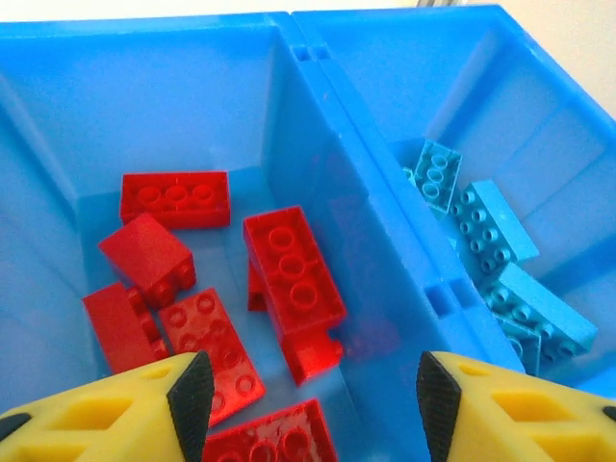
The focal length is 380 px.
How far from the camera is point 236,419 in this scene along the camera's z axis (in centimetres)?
19.4

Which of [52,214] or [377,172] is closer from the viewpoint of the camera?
[377,172]

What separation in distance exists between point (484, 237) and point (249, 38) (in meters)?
0.197

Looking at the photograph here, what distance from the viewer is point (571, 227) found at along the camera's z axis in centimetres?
23.2

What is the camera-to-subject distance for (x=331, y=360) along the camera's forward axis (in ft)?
0.627

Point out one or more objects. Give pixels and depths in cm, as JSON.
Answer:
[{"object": "bin", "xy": [290, 19], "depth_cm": 20.0}]

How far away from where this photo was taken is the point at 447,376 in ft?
0.249

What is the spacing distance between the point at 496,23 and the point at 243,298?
0.242 meters

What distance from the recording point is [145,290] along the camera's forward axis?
19.2 centimetres

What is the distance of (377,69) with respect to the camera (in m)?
0.243

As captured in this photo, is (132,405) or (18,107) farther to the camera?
(18,107)

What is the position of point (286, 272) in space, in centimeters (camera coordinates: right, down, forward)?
(-1.1, 2.1, 18.8)

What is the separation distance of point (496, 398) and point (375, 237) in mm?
87

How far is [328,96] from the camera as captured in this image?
176 mm

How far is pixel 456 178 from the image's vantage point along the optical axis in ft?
0.936

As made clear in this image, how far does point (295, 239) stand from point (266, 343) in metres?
0.066

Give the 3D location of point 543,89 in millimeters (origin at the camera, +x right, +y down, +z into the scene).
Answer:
(144, -86, 231)

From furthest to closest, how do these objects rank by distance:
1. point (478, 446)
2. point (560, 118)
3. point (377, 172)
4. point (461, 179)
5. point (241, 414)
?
point (461, 179) → point (560, 118) → point (241, 414) → point (377, 172) → point (478, 446)
